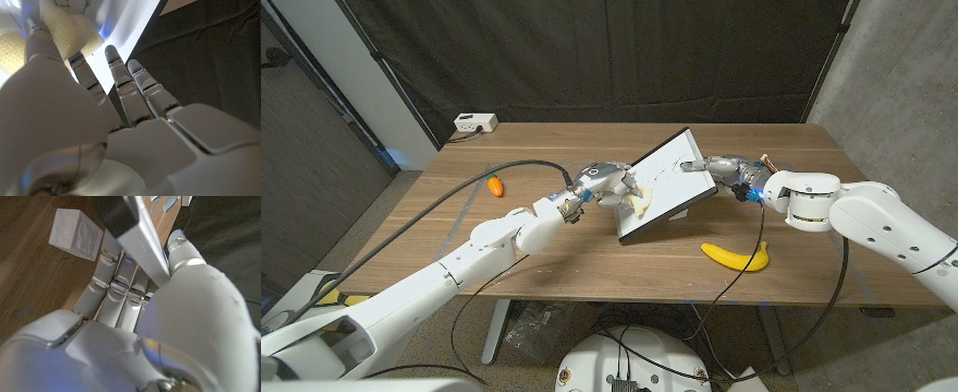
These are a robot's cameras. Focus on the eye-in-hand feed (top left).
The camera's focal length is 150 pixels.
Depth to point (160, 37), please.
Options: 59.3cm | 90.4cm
59.3cm

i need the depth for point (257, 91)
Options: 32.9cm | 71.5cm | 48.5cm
48.5cm

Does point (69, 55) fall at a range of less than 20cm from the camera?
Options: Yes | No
Yes

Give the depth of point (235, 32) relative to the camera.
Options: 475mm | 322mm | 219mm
475mm

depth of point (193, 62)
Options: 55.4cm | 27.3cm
55.4cm

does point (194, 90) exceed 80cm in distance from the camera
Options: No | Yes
No

